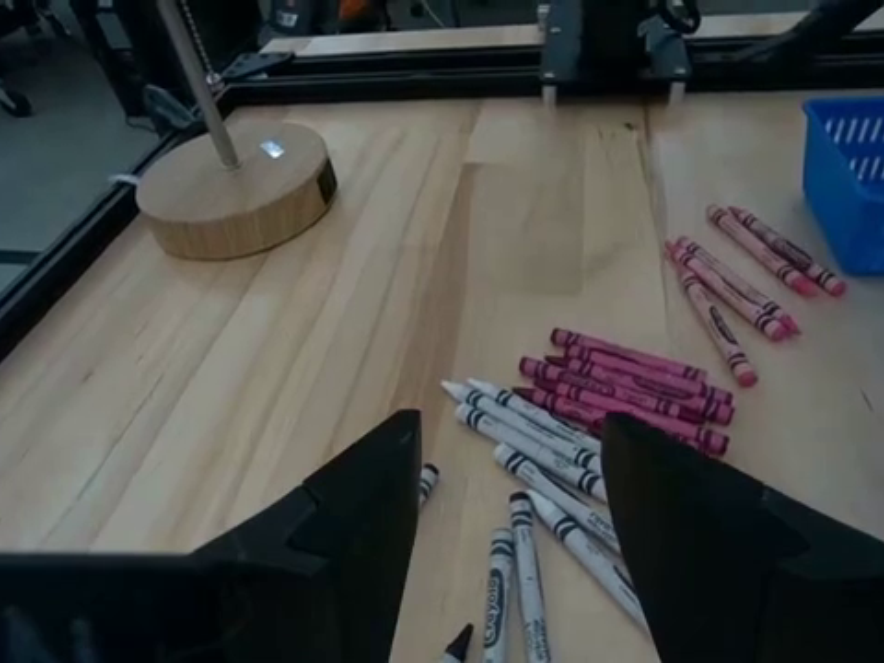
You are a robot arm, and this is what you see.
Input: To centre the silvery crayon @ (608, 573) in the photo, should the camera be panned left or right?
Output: Right
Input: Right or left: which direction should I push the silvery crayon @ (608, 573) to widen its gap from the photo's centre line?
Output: Right
